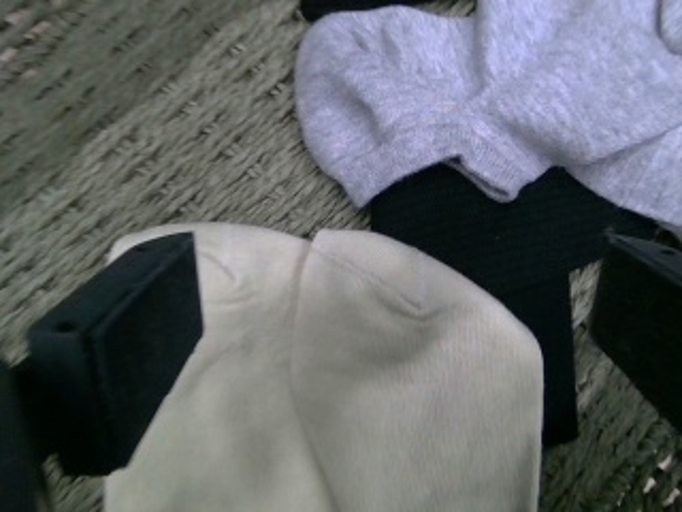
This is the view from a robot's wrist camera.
Q: What's the z-distance of pixel <13, 28> from the camera? In inches, please.
A: 6.1 inches
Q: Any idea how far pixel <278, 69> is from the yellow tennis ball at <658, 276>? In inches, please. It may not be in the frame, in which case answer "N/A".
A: N/A
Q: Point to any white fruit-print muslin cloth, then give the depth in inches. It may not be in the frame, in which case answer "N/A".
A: N/A
Q: Depth estimate for pixel <386, 327>, please. In inches, please.
A: 5.6 inches
Q: Does the gap between the lens and the black sock at <510, 227> exceed 4.7 inches? It may not be in the frame, in which case answer "N/A".
A: Yes
